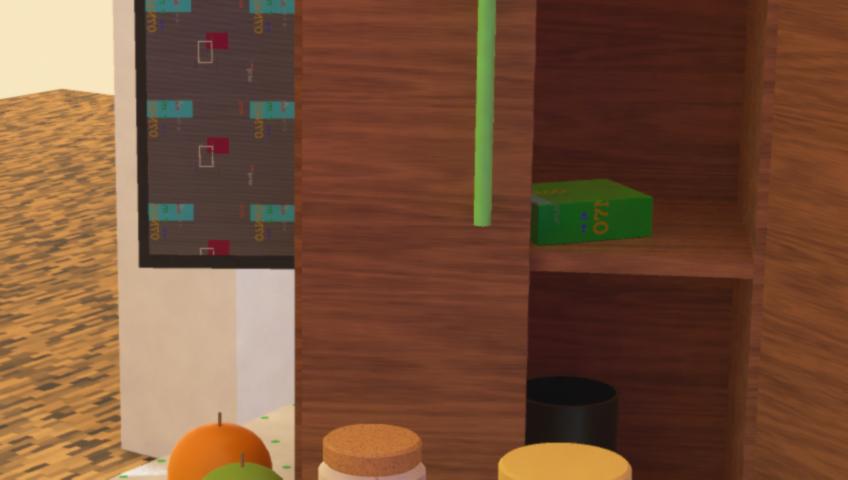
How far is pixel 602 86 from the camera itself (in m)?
1.474

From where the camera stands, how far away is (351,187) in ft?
4.261

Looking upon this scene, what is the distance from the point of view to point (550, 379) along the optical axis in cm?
147.3

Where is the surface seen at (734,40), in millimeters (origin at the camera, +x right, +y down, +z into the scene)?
(226, -145, 1458)

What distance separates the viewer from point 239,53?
63.61 inches

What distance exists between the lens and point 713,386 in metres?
1.517

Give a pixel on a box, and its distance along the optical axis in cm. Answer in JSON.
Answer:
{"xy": [588, 212], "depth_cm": 133.7}

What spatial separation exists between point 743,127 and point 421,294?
29.3 centimetres

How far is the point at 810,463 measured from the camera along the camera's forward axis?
4.196ft

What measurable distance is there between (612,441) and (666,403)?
112 mm

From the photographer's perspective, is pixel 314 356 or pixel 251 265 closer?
pixel 314 356

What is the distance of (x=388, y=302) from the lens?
4.310ft

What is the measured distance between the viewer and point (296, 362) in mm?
1344

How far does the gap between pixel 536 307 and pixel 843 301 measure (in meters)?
0.329

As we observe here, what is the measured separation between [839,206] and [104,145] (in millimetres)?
5509

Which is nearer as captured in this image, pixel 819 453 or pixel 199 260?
pixel 819 453

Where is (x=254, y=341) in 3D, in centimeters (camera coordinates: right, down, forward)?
(-29.2, 17.5, 345.6)

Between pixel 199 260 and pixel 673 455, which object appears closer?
pixel 673 455
